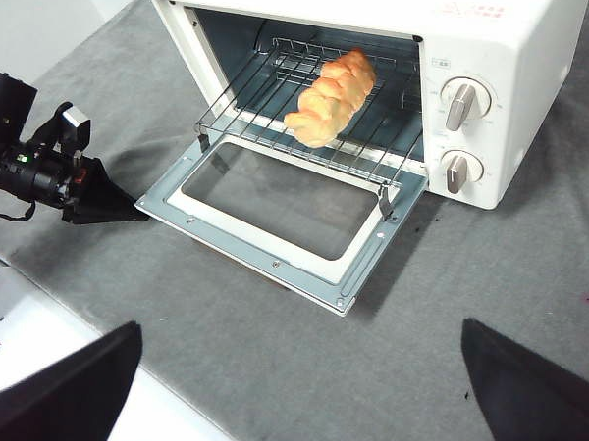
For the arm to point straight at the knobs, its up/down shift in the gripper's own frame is 4.2 cm up.
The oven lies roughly 25.6 cm from the fingertips.
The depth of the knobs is 31.5 cm.
